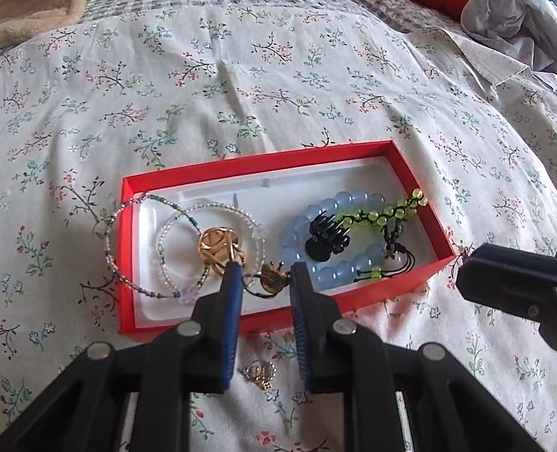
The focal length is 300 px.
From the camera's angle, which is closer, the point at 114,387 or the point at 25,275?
the point at 114,387

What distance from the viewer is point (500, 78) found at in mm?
376

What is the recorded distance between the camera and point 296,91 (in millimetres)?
302

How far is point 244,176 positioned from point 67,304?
149mm

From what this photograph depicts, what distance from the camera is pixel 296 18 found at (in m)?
0.353

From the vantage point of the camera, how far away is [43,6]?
27.6cm

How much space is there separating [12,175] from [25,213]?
57 mm

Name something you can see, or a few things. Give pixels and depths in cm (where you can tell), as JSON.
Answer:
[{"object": "gold earring", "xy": [259, 374], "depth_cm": 16.3}, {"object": "green bead cord", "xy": [391, 210]}, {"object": "red box", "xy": [277, 166], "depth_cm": 18.0}, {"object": "gold ornament", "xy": [219, 243], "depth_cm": 15.1}, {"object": "blue bead bracelet", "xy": [326, 276]}]

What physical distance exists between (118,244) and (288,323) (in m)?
0.102

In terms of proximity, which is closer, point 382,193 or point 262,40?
point 382,193

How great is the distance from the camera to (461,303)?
0.194m

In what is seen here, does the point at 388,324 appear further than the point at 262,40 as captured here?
No

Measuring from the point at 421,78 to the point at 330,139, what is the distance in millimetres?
258

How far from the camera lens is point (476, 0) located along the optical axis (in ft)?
1.395

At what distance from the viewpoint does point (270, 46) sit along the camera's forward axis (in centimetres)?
34.2

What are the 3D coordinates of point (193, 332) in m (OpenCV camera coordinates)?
(-0.024, 0.031, 0.078)

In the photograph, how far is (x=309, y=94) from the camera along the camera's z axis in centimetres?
29.8

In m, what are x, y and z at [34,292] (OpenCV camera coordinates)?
(-0.171, 0.053, 0.155)
